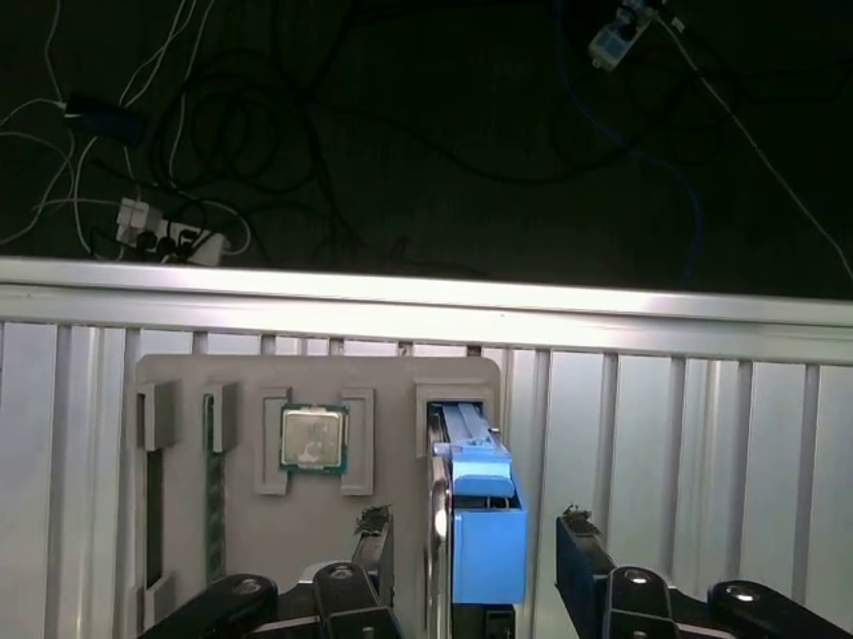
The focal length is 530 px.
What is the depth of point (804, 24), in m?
1.117
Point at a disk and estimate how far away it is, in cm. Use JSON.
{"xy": [483, 534], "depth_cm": 14.4}
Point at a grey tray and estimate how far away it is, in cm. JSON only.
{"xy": [247, 374], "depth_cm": 29.2}
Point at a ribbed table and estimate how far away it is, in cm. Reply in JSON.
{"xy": [693, 441], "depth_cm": 30.2}
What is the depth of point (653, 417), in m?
0.302
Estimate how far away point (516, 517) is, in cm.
14.4
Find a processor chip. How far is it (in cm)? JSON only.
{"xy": [313, 437], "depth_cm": 28.1}
